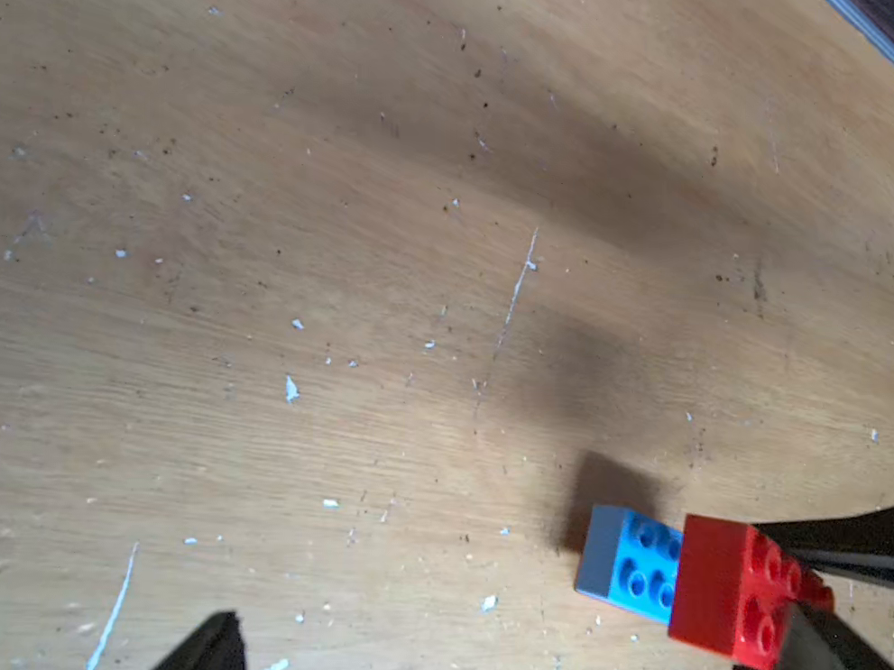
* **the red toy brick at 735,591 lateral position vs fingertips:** 0.061 m to the right
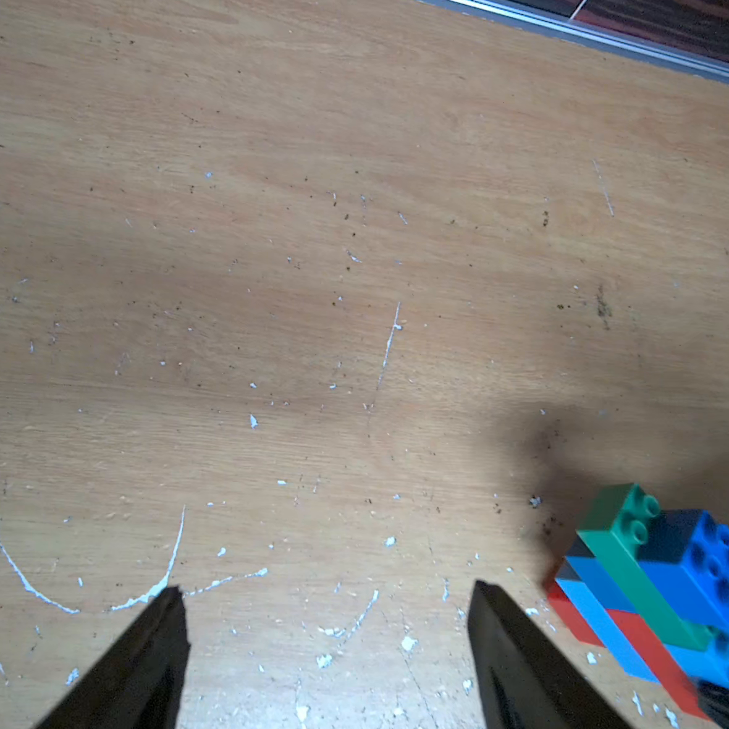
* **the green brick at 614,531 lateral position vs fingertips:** 0.133 m to the right
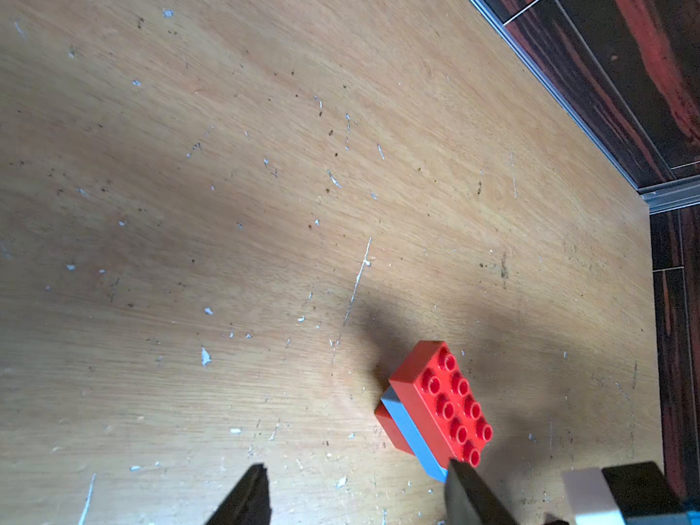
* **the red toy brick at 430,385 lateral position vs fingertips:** 0.040 m to the right
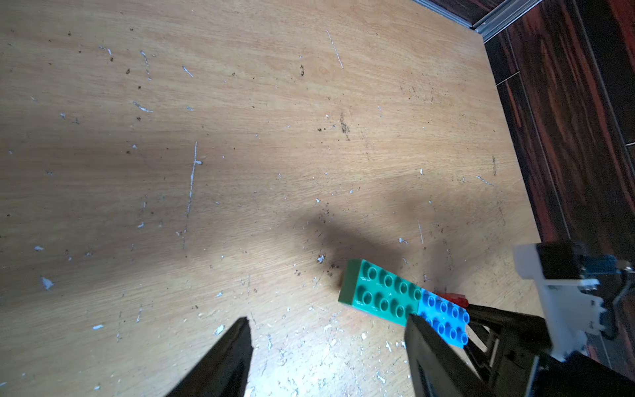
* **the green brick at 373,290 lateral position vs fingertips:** 0.036 m to the right
